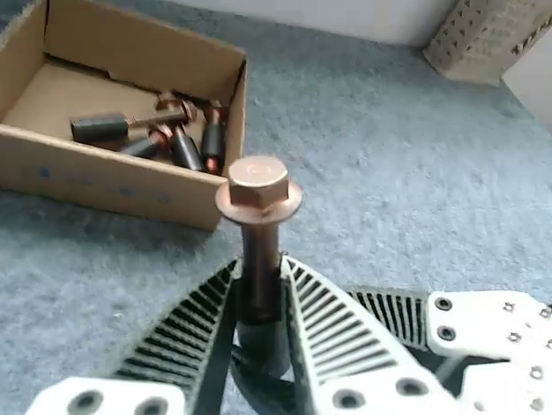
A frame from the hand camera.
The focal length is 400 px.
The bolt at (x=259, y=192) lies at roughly 3.8 in from the camera.
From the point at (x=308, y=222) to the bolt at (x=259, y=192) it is 8.6 in.
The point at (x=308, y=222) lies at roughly 12.2 in from the camera.
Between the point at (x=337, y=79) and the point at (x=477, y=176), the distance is 7.7 in.
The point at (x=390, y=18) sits 22.3 in from the camera.
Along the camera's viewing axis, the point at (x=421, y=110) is 19.8 in out.
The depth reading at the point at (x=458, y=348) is 4.7 in.
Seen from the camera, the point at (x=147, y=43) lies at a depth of 12.1 in.
